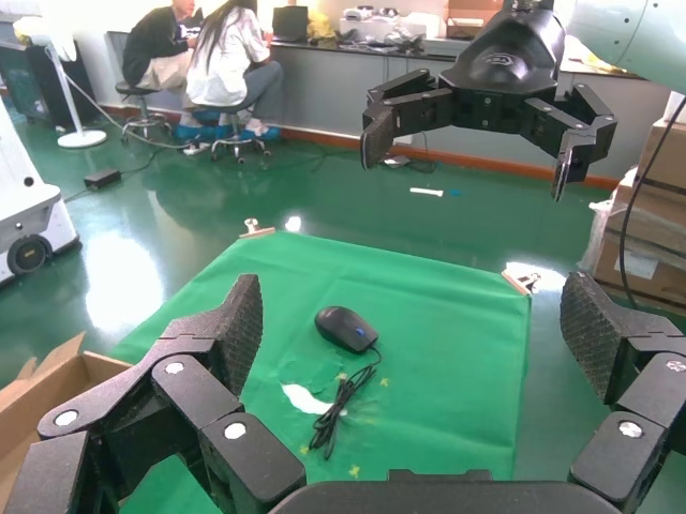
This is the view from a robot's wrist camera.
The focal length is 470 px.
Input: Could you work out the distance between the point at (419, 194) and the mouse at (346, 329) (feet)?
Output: 6.8 feet
